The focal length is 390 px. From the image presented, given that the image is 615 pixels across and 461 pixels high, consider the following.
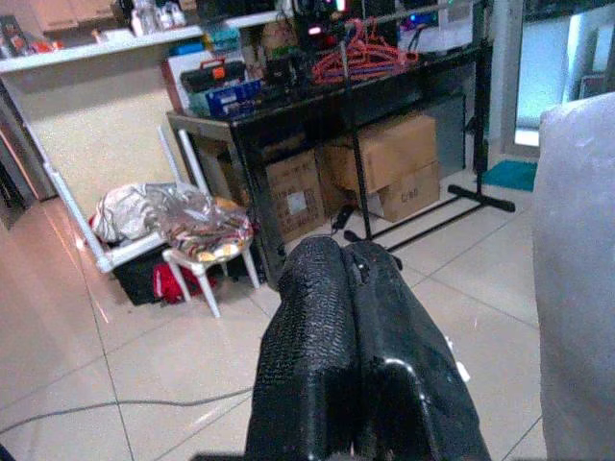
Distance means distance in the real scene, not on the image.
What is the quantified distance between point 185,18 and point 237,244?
1.04m

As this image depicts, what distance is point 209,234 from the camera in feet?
4.35

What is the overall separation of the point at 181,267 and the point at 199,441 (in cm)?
65.9

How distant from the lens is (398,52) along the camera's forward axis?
4.163 feet

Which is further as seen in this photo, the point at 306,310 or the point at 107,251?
the point at 107,251

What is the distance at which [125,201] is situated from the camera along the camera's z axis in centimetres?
152.6

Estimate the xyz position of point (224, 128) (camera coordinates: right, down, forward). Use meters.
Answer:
(-0.282, -0.318, 1.254)

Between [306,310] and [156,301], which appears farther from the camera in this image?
[156,301]

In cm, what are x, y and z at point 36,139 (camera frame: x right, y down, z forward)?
(-105.8, -33.8, 149.9)

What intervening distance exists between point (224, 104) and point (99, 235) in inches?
27.52

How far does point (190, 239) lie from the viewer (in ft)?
4.32

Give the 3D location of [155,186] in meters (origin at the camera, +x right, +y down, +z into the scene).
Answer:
(-0.577, -0.152, 1.439)

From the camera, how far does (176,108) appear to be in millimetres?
1718

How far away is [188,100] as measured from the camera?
5.356 ft

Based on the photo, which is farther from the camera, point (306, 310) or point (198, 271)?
point (198, 271)

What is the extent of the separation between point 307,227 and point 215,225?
602 mm

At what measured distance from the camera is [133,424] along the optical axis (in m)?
1.12

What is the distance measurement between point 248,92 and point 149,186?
0.53 m

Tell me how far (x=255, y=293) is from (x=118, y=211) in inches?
24.19

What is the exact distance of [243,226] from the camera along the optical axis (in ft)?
4.54

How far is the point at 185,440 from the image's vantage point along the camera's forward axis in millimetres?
1051
